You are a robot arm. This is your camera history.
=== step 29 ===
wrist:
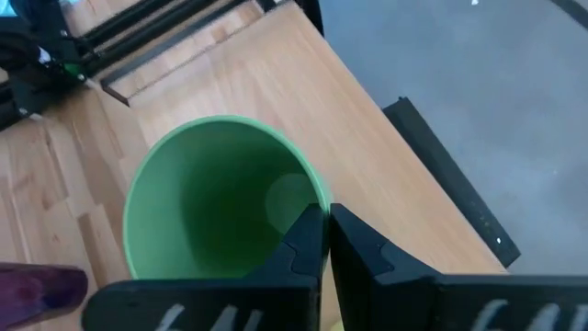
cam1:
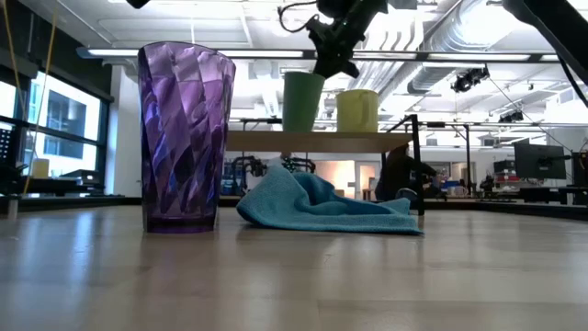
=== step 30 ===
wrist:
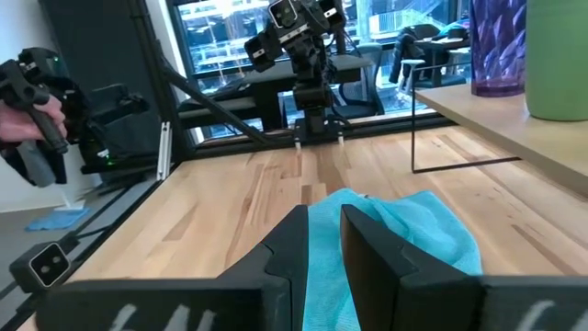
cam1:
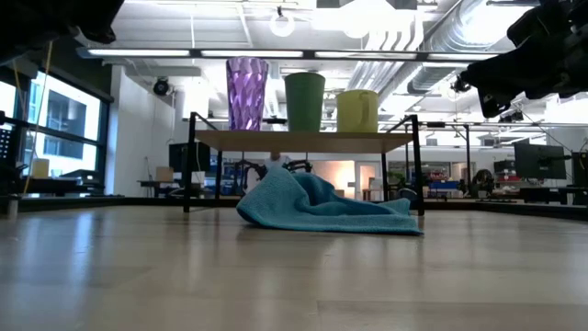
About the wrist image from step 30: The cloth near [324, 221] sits 14.1 in from the camera.
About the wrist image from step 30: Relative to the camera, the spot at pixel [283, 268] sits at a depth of 2.4 in.
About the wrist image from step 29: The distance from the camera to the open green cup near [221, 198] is 6.1 in.
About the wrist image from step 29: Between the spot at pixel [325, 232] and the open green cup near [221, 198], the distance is 3.3 in.
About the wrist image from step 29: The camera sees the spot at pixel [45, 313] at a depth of 13.7 in.
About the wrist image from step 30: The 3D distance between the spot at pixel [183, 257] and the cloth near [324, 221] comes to 7.9 in.
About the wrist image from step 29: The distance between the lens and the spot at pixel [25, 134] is 19.1 in.
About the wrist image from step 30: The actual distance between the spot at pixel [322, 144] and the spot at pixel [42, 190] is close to 118.1 in.
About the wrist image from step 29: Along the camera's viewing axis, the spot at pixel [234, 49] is 11.5 in out.
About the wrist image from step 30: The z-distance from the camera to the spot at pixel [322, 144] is 29.4 in.
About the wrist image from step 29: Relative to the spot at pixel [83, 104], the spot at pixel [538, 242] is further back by 20.6 in.
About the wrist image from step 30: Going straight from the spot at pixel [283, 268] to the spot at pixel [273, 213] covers 16.6 in.
